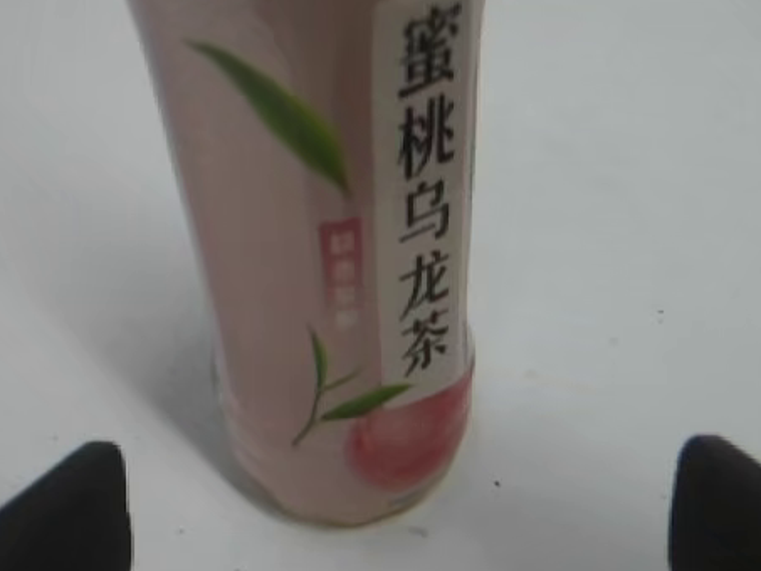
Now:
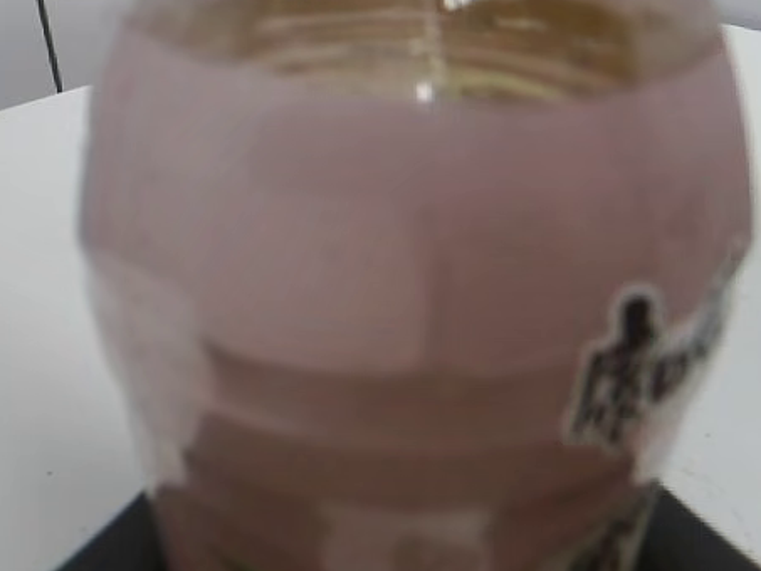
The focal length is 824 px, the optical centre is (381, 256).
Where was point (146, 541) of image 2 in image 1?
on the gripper
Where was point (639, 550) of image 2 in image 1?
on the gripper
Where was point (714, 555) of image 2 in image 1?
on the gripper
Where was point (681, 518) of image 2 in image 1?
on the gripper
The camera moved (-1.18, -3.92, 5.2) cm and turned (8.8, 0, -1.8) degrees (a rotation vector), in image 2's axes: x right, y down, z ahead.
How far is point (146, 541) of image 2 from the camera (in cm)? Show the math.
In image 1: it moves with the camera, so can't triangulate
Depth by eye ≈ 8.9 cm
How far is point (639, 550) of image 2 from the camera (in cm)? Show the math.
In image 1: it moves with the camera, so can't triangulate
Depth by eye ≈ 9.0 cm
